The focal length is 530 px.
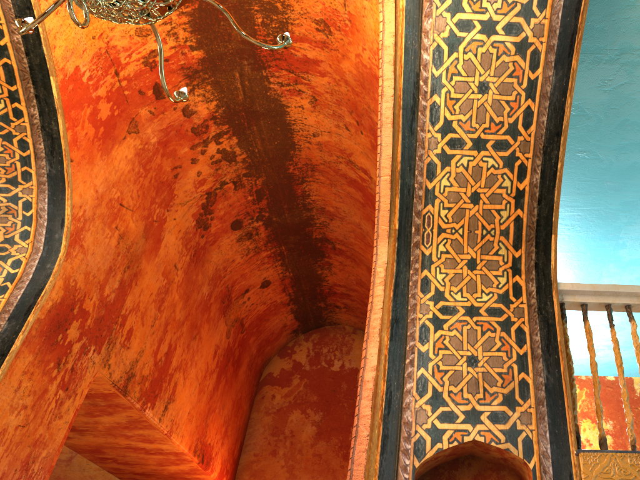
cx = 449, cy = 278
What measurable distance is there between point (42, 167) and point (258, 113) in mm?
1917

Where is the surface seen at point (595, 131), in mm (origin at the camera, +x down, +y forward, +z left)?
(-1160, 4211, -1148)

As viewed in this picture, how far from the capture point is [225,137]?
4946 mm

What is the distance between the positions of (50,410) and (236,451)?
379 cm

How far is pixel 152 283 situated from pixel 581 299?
3549mm

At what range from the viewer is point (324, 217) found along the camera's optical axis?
6.24 m

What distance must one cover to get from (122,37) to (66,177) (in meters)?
1.09

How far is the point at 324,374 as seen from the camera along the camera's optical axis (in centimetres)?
778

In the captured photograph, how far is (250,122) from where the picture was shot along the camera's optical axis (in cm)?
499

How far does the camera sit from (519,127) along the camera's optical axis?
3.45m

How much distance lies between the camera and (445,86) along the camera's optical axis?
3343mm

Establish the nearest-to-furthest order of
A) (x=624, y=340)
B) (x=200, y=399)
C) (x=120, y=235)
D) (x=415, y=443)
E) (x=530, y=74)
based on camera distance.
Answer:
(x=415, y=443), (x=530, y=74), (x=120, y=235), (x=200, y=399), (x=624, y=340)

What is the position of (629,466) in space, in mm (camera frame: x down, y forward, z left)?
(1011, 2856, -987)

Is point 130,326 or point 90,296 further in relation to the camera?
point 130,326

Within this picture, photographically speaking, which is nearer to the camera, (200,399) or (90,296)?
(90,296)

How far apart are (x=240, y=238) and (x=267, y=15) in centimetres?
247

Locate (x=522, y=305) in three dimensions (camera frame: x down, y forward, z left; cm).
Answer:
(18, 343, -48)

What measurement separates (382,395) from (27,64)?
296 centimetres

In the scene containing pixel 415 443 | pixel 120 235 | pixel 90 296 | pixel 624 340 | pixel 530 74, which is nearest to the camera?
pixel 415 443

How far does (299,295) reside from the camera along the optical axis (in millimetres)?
7367

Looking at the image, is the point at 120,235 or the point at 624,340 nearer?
the point at 120,235

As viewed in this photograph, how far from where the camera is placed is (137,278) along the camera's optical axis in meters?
4.29

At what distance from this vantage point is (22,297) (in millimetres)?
3260
